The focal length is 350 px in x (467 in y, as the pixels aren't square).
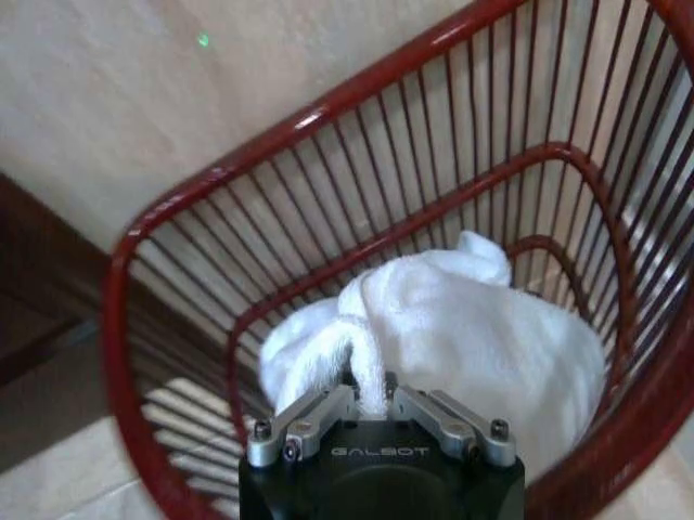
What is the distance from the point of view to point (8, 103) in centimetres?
24.2

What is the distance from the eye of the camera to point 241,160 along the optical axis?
0.289 m

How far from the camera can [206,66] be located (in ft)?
0.833

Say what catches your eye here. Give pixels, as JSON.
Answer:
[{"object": "hamper", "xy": [324, 117]}, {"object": "white towel", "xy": [466, 337]}]

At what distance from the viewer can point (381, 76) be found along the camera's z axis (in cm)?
27.0
